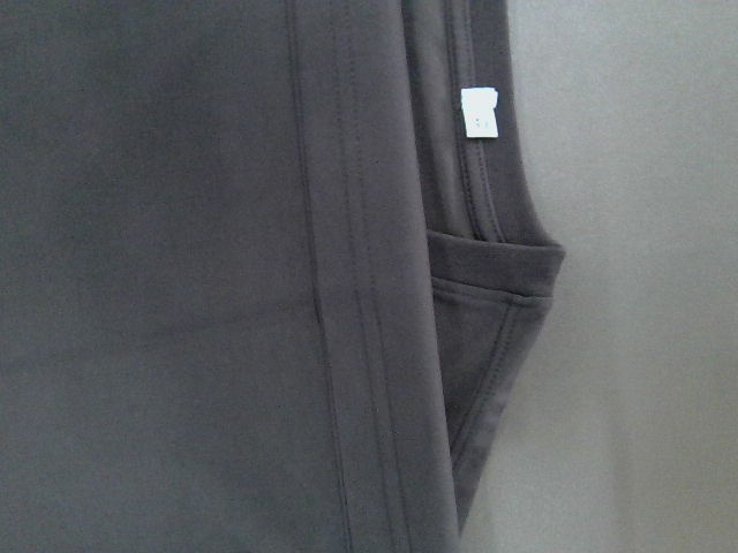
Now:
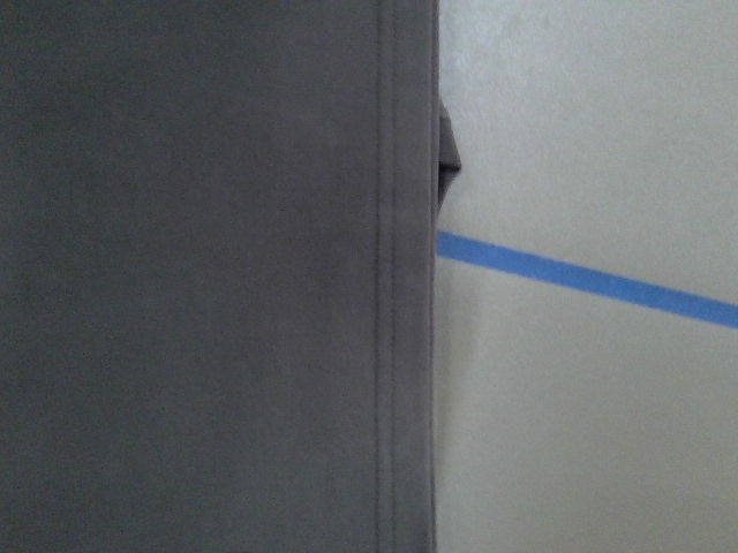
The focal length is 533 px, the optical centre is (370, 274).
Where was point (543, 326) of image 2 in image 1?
out of view
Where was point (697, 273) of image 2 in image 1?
out of view
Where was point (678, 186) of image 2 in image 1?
out of view
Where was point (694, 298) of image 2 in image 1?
out of view
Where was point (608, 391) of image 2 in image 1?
out of view
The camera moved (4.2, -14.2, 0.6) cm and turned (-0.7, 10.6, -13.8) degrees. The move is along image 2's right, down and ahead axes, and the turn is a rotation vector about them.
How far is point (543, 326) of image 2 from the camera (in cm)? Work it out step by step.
In image 1: out of view, so can't triangulate
Depth ~ 21.8 cm
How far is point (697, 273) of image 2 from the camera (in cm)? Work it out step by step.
In image 1: out of view, so can't triangulate
Depth ~ 23.1 cm
